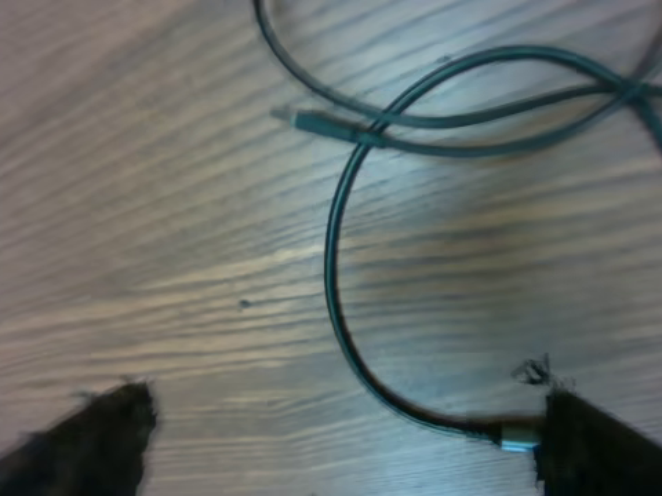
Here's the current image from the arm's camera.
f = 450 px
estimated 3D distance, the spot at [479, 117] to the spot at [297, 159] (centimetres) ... 7.8
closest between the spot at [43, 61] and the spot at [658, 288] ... spot at [658, 288]
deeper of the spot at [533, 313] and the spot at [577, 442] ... spot at [533, 313]
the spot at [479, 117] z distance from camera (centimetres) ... 17.4
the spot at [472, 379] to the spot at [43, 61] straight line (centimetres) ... 25.1
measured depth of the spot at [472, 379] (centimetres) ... 19.7
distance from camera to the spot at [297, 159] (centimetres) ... 19.7
